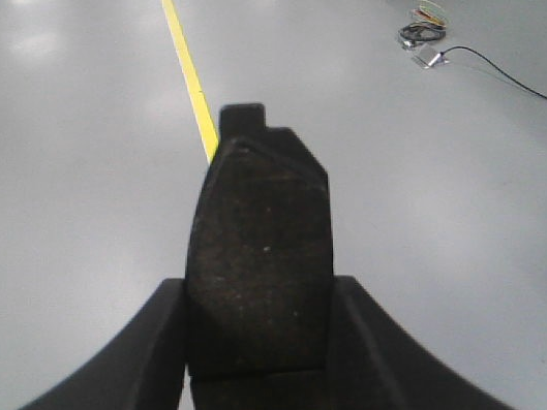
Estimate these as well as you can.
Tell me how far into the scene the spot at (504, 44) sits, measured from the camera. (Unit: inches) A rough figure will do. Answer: About 82 inches from the camera.
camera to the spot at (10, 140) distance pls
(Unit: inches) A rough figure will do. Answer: The spot at (10, 140) sits about 75 inches away.
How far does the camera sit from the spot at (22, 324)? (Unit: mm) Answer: Somewhere near 1306 millimeters.
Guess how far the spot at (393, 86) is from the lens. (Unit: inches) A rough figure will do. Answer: The camera is 76 inches from the spot at (393, 86).
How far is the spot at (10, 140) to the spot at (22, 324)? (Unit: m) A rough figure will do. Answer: Best guess: 0.89 meters.
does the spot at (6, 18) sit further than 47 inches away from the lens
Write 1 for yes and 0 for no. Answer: 1
